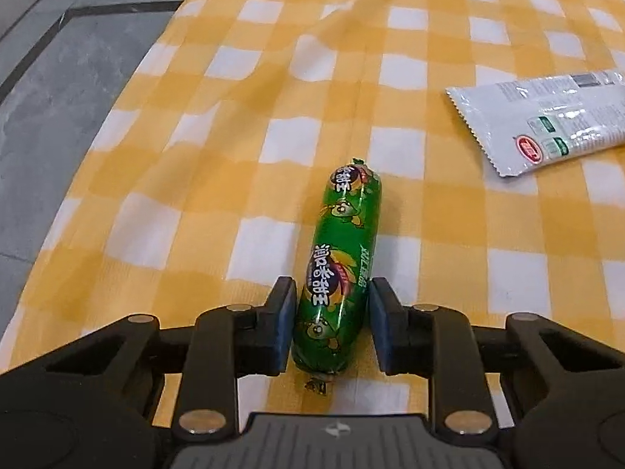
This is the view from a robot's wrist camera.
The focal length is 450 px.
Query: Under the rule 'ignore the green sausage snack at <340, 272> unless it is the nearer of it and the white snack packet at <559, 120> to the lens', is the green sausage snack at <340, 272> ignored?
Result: no
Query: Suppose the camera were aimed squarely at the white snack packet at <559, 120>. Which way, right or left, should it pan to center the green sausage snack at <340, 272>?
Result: left
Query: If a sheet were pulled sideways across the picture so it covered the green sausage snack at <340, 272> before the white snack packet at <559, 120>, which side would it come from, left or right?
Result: left
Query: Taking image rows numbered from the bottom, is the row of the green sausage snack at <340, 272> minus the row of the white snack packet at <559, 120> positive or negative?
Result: negative
